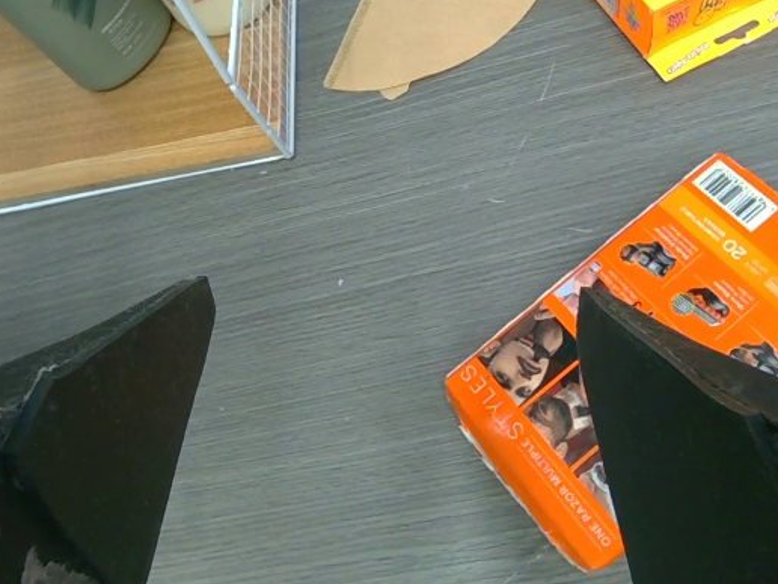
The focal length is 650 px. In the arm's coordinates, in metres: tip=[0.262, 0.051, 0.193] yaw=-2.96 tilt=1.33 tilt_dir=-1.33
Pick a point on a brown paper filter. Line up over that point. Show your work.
Brown paper filter: pixel (441, 6)
Spot straight below the gripper: (485, 414)
Gap right in the picture ~ -0.018 m
Gap up in the picture ~ 0.258 m
Picture right, in the arm's axes = (cos(yaw), sin(yaw)) = (cos(-2.96), sin(-2.96)) = (-0.984, -0.181)
Picture up, in the arm's axes = (-sin(yaw), cos(yaw)) = (0.181, -0.984)
Move = gap right * picture right + gap up * picture up = -0.018 * (-0.984, -0.181) + 0.258 * (0.181, -0.984) = (0.064, -0.251) m
Goal = tip + move = (0.262, 0.051) + (0.064, -0.251) = (0.326, -0.200) m
Distance to move = sqrt(0.064**2 + (-0.251)**2) = 0.259 m
Already lined up (within 0.02 m)? 0.259 >= 0.02, so no
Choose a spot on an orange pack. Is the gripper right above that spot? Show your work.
Orange pack: pixel (721, 263)
Spot straight below the gripper: (485, 414)
Gap right in the picture ~ 0.110 m
Gap up in the picture ~ 0.062 m
Picture right, in the arm's axes = (cos(yaw), sin(yaw)) = (cos(-2.96), sin(-2.96)) = (-0.984, -0.181)
Picture up, in the arm's axes = (-sin(yaw), cos(yaw)) = (0.181, -0.984)
Move = gap right * picture right + gap up * picture up = 0.110 * (-0.984, -0.181) + 0.062 * (0.181, -0.984) = (-0.097, -0.081) m
Goal = tip + move = (0.262, 0.051) + (-0.097, -0.081) = (0.165, -0.030) m
Distance to move = sqrt((-0.097)**2 + (-0.081)**2) = 0.126 m
Lined up (within 0.02 m)? 0.126 >= 0.02, so no
